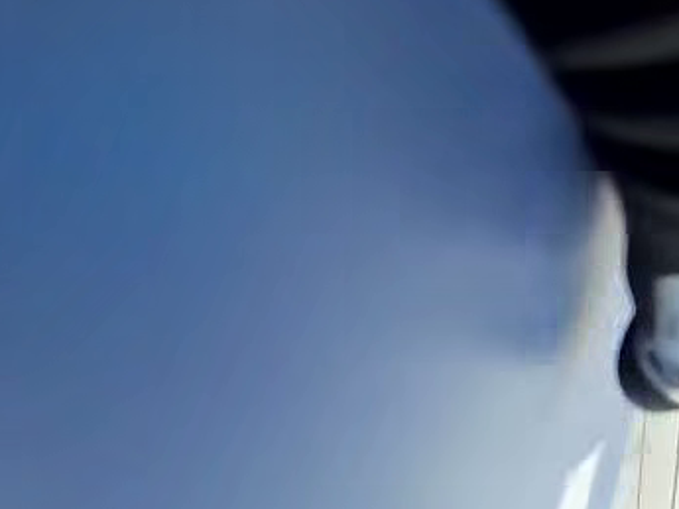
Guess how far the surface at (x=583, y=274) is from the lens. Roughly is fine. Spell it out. nine centimetres
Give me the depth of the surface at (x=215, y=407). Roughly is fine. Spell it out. four centimetres
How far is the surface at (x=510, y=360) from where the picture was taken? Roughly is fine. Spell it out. eight centimetres
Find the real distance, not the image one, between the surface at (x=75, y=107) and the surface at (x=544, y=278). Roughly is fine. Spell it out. seven centimetres
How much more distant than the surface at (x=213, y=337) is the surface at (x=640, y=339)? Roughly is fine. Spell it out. five centimetres
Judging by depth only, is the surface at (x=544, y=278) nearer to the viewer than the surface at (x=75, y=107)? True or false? false
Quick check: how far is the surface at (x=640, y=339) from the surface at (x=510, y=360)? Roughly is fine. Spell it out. three centimetres
